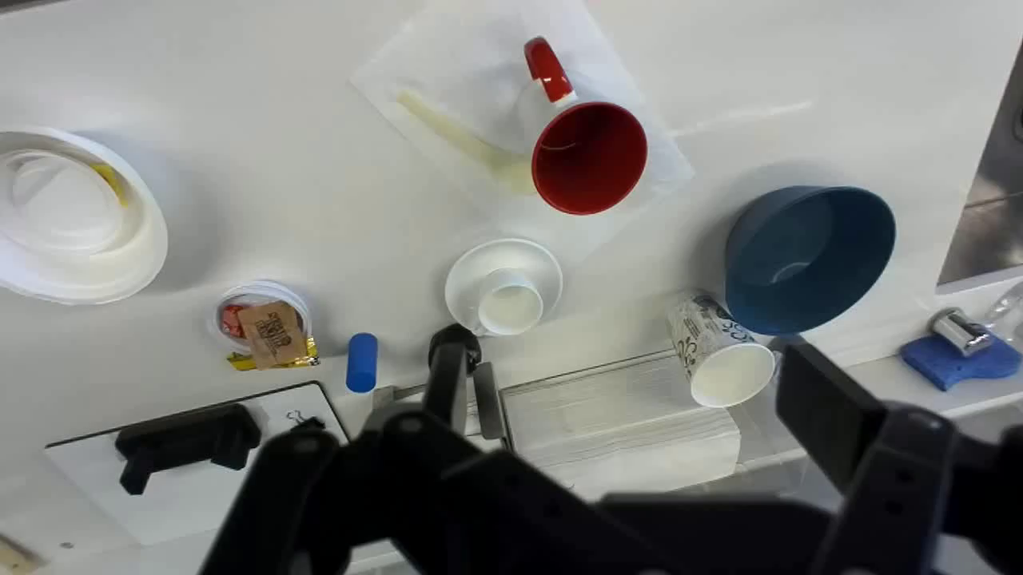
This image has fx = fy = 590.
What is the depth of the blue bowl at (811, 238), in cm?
61.2
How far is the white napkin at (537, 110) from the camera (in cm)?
50.8
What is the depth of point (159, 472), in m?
0.711
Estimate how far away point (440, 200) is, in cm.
55.0
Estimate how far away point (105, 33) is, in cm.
42.5
